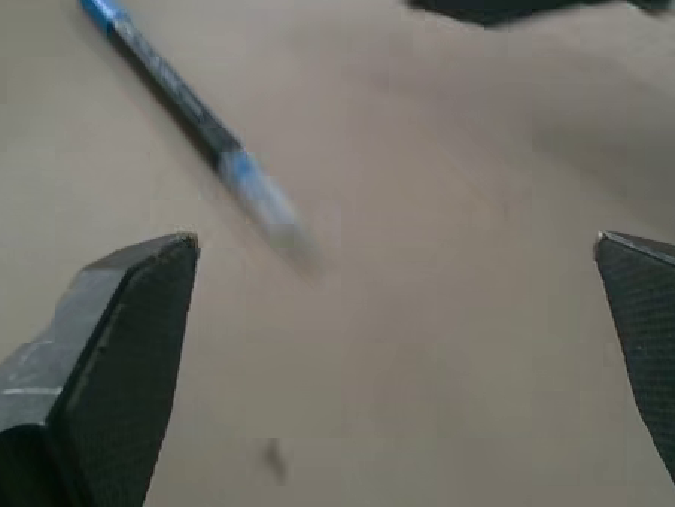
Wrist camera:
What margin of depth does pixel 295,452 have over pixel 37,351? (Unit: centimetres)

7.1

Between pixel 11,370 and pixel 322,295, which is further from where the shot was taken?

pixel 322,295

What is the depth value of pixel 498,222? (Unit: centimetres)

20.1

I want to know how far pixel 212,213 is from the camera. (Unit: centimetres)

18.2

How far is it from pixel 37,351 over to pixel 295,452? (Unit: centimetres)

8.2

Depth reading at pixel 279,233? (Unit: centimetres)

18.1

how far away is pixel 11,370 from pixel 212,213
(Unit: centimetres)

12.3

